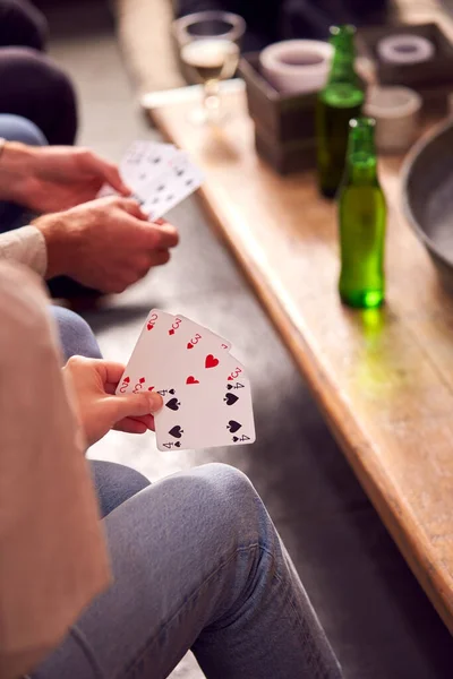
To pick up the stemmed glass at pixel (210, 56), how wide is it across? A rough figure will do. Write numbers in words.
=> Nine centimetres.
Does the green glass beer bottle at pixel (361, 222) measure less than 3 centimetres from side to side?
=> No.
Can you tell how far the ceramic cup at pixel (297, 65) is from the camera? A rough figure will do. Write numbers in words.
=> One hundred ninety-four centimetres.
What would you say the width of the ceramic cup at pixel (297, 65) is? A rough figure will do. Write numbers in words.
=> Ten centimetres.
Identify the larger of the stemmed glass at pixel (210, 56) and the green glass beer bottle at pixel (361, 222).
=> The green glass beer bottle.
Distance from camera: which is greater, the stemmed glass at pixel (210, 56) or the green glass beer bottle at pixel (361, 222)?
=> The stemmed glass.
